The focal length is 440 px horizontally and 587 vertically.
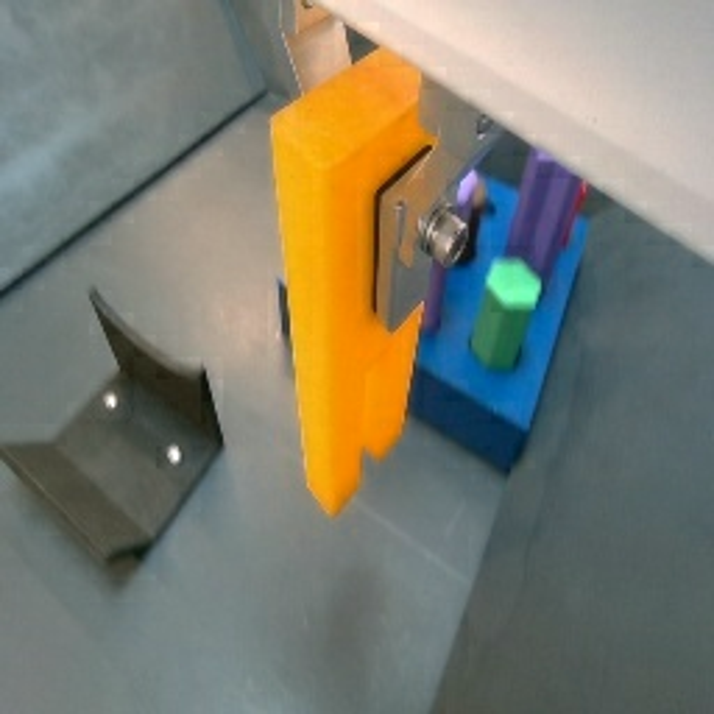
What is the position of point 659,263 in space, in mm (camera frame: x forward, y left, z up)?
(370, -267, 60)

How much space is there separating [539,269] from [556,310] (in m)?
0.039

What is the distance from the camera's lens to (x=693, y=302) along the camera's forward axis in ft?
1.037

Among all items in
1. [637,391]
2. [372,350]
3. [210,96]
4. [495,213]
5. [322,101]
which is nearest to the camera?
[322,101]

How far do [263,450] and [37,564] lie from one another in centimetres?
17.0

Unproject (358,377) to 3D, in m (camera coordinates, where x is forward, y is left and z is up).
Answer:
(0.173, -0.004, -0.006)

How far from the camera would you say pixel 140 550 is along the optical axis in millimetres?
315

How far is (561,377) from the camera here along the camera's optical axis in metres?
0.367

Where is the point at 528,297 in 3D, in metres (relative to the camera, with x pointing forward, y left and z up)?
(0.309, -0.128, 0.032)

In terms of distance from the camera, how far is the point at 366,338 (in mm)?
161

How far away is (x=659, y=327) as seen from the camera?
32.5 centimetres

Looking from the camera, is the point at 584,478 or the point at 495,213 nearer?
the point at 584,478

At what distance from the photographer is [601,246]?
0.463 m

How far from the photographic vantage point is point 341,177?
0.371ft

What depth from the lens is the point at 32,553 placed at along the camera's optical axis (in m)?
0.313

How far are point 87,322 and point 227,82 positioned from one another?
14.34 inches

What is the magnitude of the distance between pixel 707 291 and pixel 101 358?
0.504 meters

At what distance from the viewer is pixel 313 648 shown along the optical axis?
0.286 metres

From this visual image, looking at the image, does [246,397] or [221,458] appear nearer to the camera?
[221,458]

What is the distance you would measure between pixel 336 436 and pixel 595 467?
20.1 cm

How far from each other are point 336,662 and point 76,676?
0.165m

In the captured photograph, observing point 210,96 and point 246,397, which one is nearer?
point 246,397

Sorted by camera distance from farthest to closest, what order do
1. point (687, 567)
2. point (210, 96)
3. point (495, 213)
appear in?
point (210, 96)
point (495, 213)
point (687, 567)
